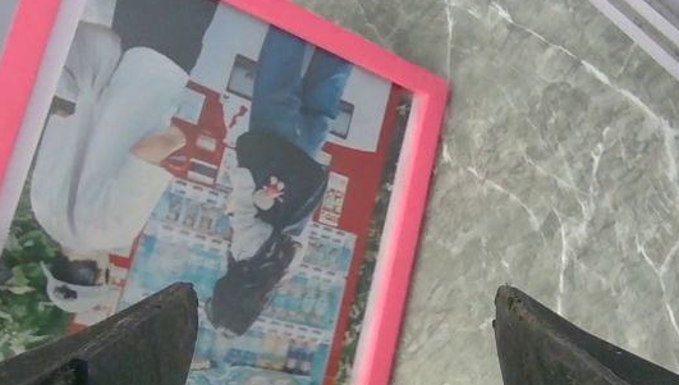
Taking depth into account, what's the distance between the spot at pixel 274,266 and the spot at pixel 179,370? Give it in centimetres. 29.6 cm
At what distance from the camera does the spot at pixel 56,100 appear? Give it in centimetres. 36.8 cm
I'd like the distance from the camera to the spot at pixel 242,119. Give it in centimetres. 41.9 cm
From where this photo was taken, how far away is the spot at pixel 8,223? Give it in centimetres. 34.9 cm
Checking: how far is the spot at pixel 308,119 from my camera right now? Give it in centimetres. 44.5 cm
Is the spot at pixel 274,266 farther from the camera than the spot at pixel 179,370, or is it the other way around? the spot at pixel 274,266
